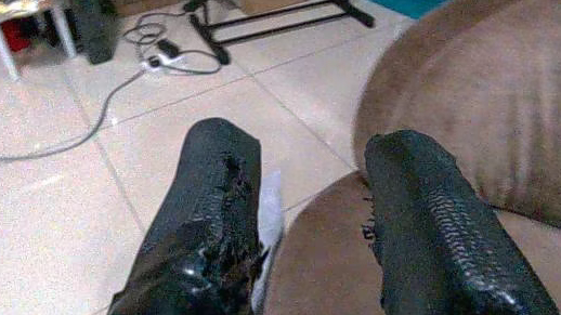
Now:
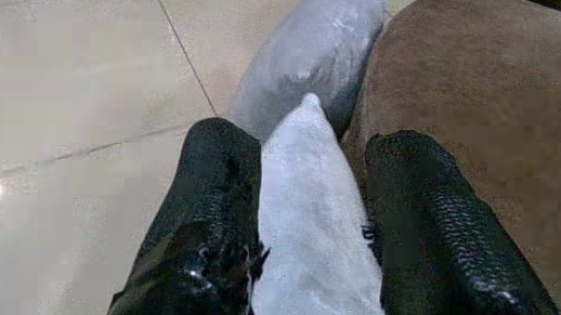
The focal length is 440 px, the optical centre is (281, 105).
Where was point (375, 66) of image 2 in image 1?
[271, 303]
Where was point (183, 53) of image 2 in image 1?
[130, 210]
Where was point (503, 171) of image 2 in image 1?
out of view
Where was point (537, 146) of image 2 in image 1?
out of view
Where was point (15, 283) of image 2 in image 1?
out of view
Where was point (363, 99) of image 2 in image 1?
out of view
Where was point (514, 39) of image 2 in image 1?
[369, 271]
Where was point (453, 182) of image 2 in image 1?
on the gripper
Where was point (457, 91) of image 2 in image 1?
out of view
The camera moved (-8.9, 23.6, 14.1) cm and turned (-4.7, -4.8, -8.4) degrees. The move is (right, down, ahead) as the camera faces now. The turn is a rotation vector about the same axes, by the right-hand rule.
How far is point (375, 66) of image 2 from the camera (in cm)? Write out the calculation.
Same point in image 1: (271, 303)
Lens distortion: small
With the camera's turn undone = (271, 303) rotated by (4.7, 4.8, 8.4) degrees = (282, 260)
Parallax in y = 260 − 66 = 194 px
Pixels from centre = 260 − 105 = 155 px
Depth = (focal length × move down − pixels from centre × move ahead) ÷ parallax = (440 × 23.6 − 155 × 14.1) ÷ 194 = (10384 − 2185.5) ÷ 194 = 8198.5 ÷ 194 = 42.3 cm
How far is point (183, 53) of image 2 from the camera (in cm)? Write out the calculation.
Same point in image 1: (130, 210)
Lens distortion: small
With the camera's turn undone = (130, 210) rotated by (4.7, 4.8, 8.4) degrees = (161, 151)
Parallax in y = 151 − 53 = 98 px
Pixels from centre = 151 − 105 = 46 px
Depth = (focal length × move down − pixels from centre × move ahead) ÷ parallax = (440 × 23.6 − 46 × 14.1) ÷ 98 = (10384 − 648.6) ÷ 98 = 9735.4 ÷ 98 = 99.3 cm
